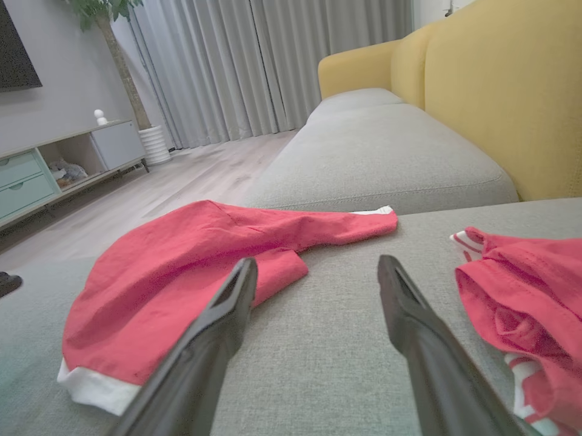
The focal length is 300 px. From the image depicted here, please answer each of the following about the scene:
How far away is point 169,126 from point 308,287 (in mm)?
4047

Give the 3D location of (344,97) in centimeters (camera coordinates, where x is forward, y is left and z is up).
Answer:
(210.8, -37.1, 82.4)

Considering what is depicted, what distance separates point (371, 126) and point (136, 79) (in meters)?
3.305

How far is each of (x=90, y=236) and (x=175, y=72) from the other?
2.558 m

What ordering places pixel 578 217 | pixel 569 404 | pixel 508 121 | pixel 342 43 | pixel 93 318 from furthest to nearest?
pixel 342 43, pixel 508 121, pixel 578 217, pixel 93 318, pixel 569 404

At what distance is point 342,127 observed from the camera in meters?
1.006

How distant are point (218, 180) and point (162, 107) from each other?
2115mm

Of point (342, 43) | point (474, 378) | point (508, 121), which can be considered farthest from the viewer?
point (342, 43)

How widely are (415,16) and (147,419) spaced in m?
3.479

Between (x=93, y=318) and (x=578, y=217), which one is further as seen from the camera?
(x=578, y=217)

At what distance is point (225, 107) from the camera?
3.628 m

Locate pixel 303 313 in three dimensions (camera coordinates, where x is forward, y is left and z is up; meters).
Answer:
(0.225, -0.009, -0.074)

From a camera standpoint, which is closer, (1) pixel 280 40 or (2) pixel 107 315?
(2) pixel 107 315

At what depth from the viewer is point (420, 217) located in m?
0.358

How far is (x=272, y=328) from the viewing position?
0.218m

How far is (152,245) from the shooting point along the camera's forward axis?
0.277 m

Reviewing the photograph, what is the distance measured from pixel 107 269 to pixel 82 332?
0.197 ft

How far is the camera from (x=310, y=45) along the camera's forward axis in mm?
3214

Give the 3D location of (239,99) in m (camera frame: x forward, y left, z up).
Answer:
(3.573, 0.577, 1.341)

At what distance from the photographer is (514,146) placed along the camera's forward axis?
0.553 meters

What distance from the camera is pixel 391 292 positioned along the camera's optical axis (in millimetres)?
85

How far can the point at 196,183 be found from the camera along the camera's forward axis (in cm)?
225.6

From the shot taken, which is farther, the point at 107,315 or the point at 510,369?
the point at 107,315
